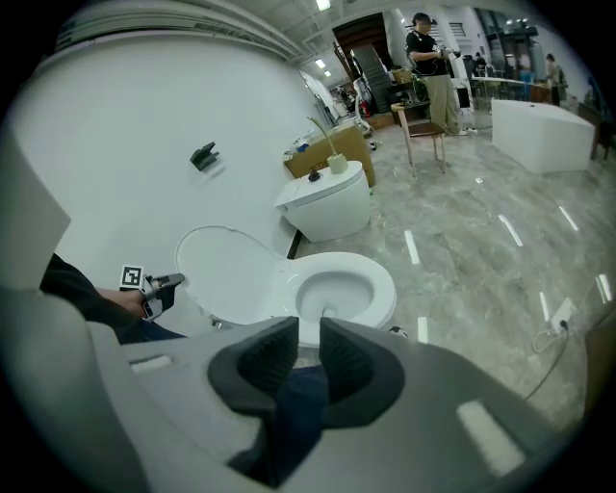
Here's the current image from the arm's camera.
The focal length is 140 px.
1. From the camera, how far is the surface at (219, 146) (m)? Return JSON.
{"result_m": 0.85}
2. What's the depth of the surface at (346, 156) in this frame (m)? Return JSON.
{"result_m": 1.30}
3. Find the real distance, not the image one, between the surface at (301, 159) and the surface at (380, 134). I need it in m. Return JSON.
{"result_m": 2.49}
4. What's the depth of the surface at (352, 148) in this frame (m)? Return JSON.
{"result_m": 1.23}
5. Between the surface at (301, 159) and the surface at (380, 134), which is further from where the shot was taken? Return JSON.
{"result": "surface at (380, 134)"}
